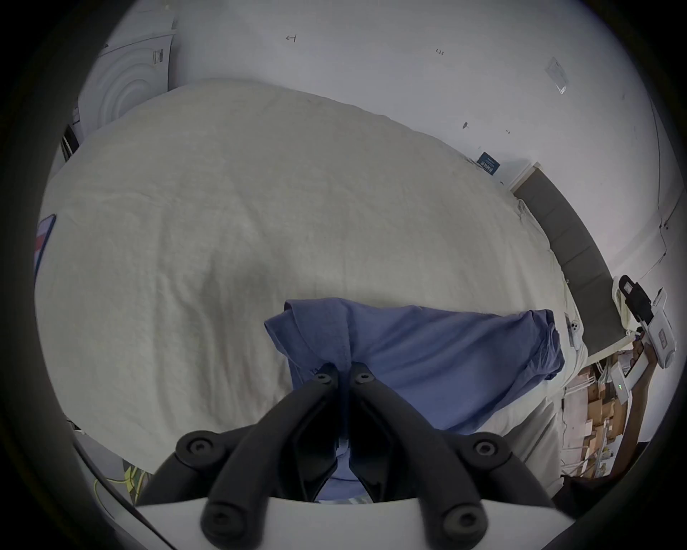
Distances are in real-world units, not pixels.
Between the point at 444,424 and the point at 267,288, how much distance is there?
25.4cm

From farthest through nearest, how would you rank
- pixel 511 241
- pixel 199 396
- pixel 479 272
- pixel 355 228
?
pixel 511 241 → pixel 479 272 → pixel 355 228 → pixel 199 396

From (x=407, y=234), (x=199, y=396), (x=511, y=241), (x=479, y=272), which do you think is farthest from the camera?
(x=511, y=241)

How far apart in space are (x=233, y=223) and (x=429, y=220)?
1.082 ft

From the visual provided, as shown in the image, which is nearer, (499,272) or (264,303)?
(264,303)

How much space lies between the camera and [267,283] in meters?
0.195

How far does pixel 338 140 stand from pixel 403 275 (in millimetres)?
352

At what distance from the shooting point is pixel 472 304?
0.963 ft

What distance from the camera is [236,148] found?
27.5 centimetres

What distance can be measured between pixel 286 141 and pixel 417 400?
461mm

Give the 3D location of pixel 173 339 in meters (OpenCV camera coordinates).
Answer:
(-0.153, 0.058, 0.134)

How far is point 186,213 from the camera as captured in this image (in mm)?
192

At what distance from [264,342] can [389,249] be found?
0.199 meters

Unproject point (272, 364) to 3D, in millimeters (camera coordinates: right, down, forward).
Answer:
(-63, 78, 161)

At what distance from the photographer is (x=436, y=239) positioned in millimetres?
335

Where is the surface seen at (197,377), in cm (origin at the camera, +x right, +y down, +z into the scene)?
(-12.6, 8.7, 12.9)

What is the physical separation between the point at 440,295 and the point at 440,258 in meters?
0.073

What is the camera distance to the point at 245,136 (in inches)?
11.76

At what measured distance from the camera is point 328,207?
10.82 inches

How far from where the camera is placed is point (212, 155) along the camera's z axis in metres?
0.250

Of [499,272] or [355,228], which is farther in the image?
[499,272]

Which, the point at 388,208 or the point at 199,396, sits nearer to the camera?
the point at 199,396

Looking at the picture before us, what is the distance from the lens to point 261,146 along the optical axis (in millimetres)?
297
